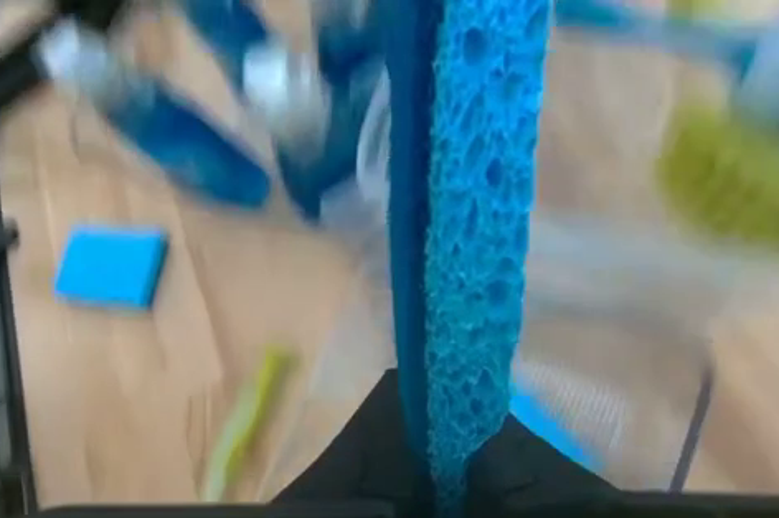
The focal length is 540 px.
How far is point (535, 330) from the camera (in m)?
0.32
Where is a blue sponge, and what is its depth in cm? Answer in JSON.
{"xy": [116, 254], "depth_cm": 45.0}
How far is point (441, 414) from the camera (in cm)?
7.1
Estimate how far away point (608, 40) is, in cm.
35.7
